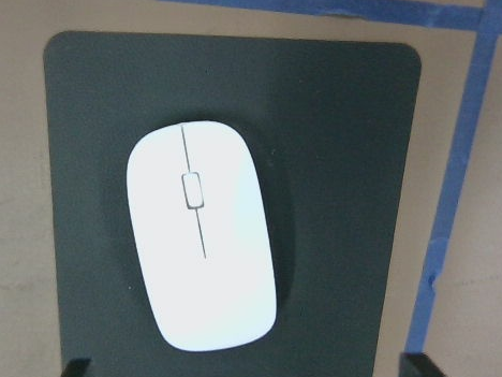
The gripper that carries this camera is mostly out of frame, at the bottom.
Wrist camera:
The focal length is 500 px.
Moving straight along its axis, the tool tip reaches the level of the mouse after 5.7 centimetres.
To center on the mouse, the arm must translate left.
